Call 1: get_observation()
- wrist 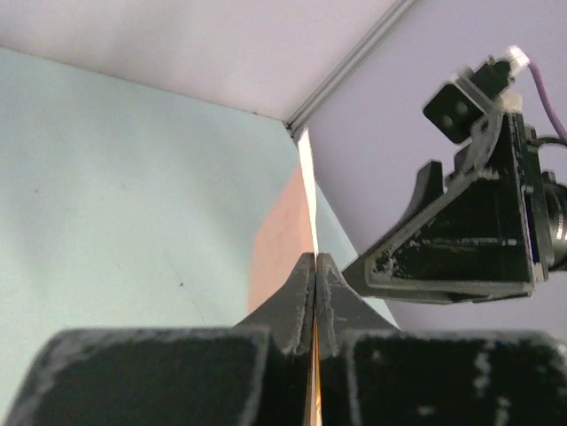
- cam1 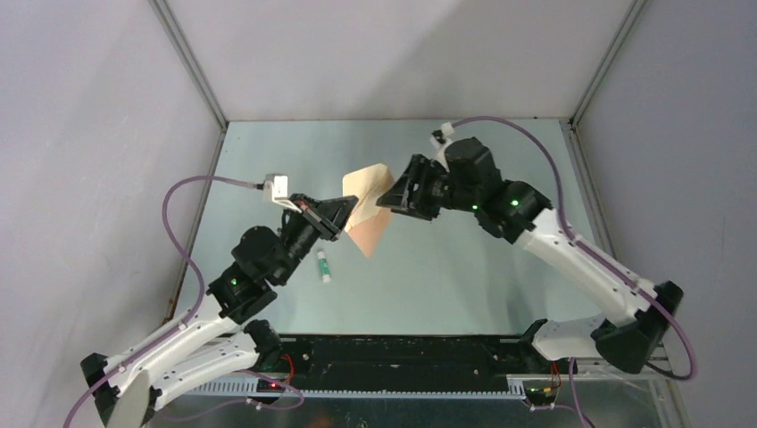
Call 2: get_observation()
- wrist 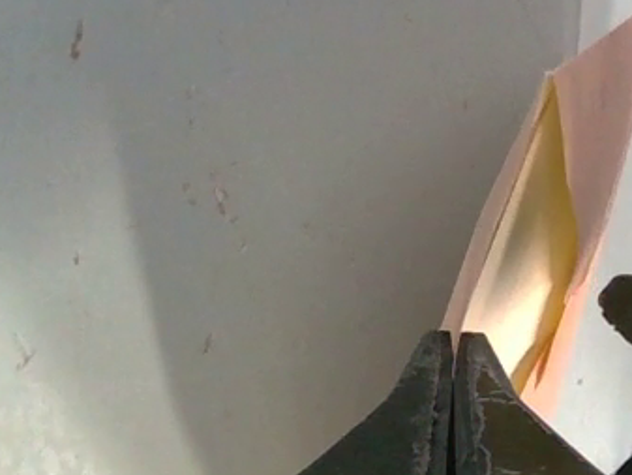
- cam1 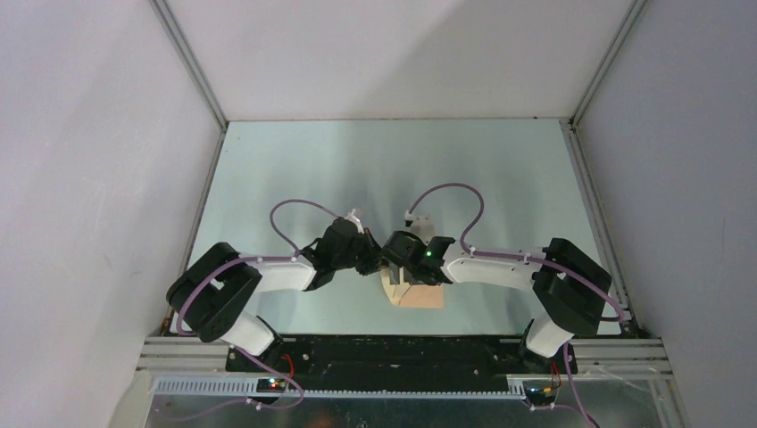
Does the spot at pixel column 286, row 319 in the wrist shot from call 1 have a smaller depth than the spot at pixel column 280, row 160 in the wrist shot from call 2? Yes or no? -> yes
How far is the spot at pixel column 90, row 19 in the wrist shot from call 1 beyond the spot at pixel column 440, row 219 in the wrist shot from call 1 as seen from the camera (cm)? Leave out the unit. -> 41.4
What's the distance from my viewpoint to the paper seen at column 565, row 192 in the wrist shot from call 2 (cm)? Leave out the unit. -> 17.1
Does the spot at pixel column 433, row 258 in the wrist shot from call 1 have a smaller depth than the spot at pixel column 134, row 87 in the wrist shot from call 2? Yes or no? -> no
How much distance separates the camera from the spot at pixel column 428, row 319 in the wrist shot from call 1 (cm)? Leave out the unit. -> 80.6
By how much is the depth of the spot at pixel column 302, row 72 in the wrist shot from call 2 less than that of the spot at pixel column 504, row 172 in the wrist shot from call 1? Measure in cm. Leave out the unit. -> 2.6
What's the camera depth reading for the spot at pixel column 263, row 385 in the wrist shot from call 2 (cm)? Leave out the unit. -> 17.8
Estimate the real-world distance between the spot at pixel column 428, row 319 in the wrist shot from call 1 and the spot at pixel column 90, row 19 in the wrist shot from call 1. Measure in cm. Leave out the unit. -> 82.7
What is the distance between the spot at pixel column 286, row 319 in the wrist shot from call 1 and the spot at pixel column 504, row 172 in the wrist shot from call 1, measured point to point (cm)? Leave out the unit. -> 16.2
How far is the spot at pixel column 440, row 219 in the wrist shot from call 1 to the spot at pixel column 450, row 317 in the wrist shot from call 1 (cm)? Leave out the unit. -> 68.5
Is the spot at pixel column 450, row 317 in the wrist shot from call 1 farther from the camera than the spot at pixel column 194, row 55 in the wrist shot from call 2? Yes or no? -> yes
